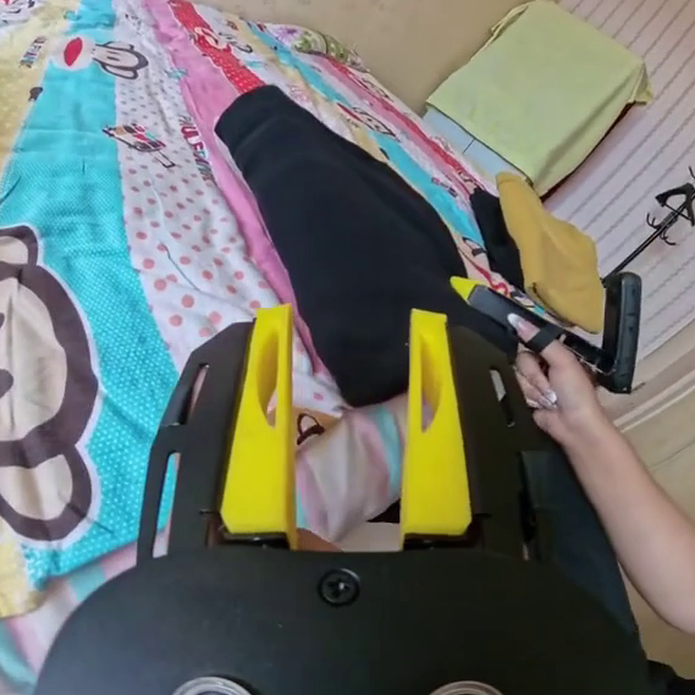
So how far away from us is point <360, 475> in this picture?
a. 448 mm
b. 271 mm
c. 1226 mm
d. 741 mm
b
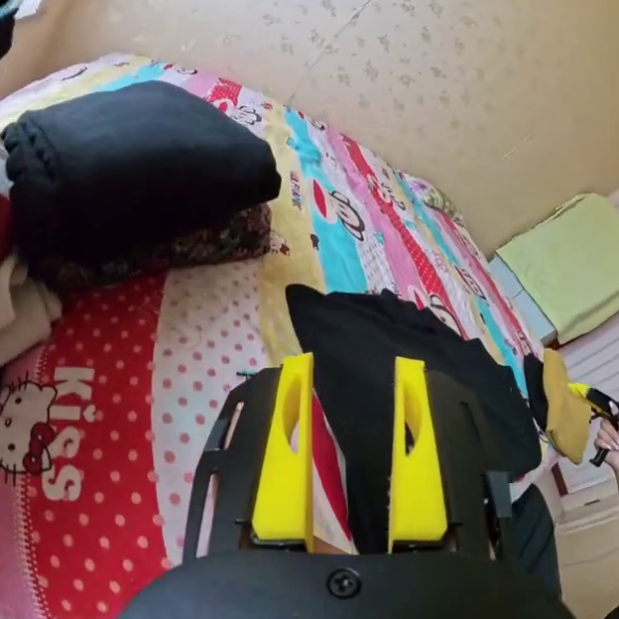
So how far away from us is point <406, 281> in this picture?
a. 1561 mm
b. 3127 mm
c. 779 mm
c
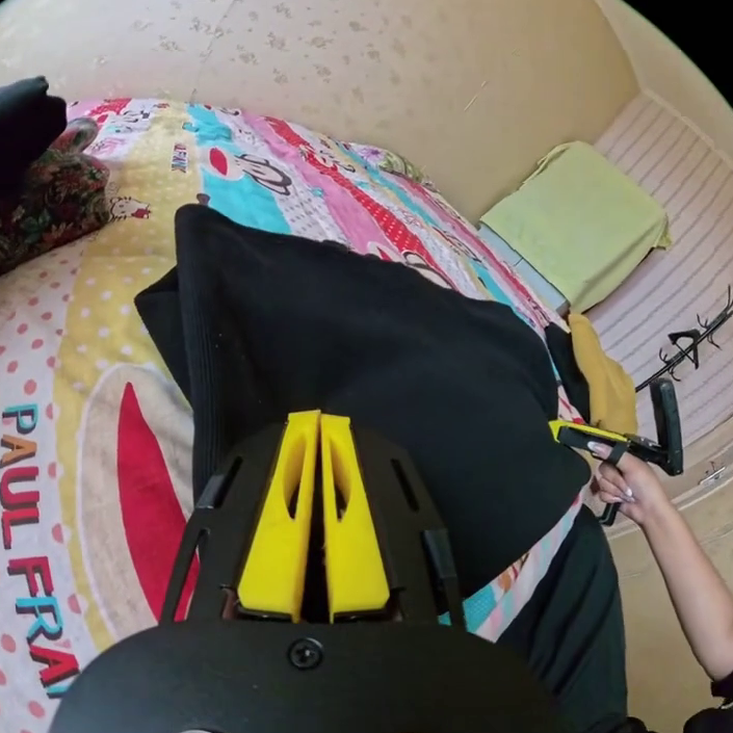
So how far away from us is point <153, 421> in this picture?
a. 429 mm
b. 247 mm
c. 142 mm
c
